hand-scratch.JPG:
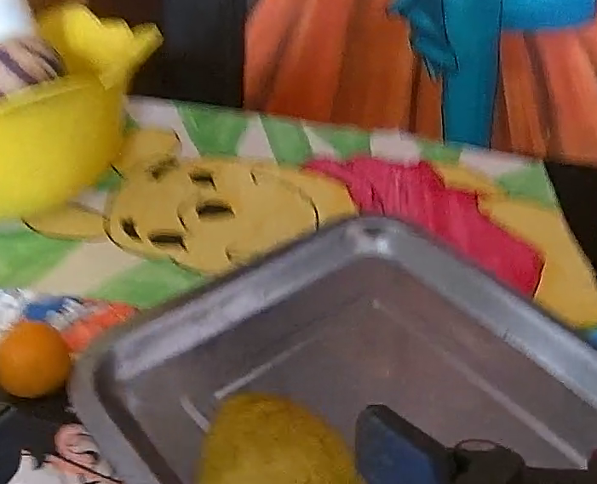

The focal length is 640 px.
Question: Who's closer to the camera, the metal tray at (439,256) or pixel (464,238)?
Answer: The metal tray at (439,256)

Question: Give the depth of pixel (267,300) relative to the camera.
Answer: 12.5 inches

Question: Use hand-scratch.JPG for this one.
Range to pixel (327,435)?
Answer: 7.9 inches

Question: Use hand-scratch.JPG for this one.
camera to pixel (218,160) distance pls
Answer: 18.2 inches

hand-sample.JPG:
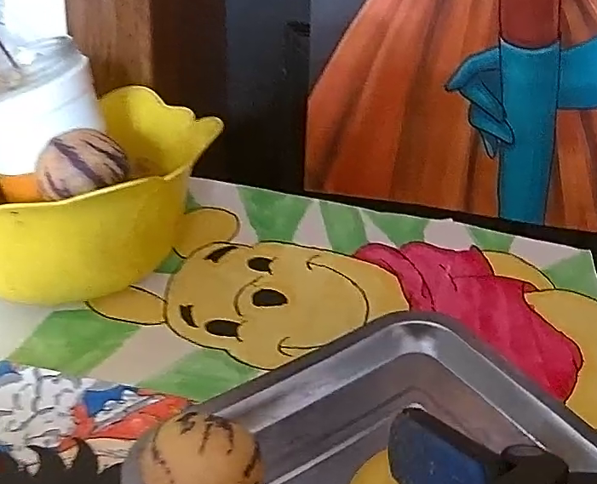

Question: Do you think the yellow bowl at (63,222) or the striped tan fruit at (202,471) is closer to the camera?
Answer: The striped tan fruit

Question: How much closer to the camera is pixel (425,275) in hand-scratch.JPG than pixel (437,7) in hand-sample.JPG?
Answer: 12.8 inches

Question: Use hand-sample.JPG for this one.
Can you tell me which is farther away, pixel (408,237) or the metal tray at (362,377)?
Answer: Pixel (408,237)

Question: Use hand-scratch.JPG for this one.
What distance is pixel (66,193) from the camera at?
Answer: 14.6 inches

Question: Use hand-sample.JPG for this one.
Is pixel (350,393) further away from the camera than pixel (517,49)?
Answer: No

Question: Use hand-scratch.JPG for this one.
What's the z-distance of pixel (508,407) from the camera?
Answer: 10.5 inches

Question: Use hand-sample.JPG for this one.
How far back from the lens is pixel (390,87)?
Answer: 28.0 inches

